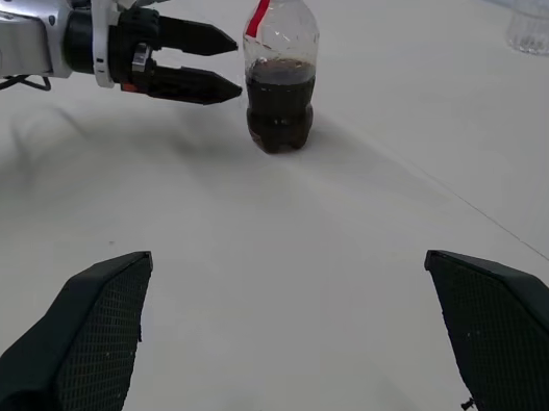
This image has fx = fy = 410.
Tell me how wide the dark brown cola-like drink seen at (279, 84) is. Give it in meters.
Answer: approx. 0.053 metres
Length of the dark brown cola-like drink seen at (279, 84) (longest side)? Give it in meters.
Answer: approx. 0.080 metres
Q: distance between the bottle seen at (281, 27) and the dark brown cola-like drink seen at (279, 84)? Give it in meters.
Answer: approx. 0.042 metres
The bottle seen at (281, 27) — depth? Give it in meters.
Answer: approx. 0.309 metres
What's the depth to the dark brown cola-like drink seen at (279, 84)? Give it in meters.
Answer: approx. 0.327 metres
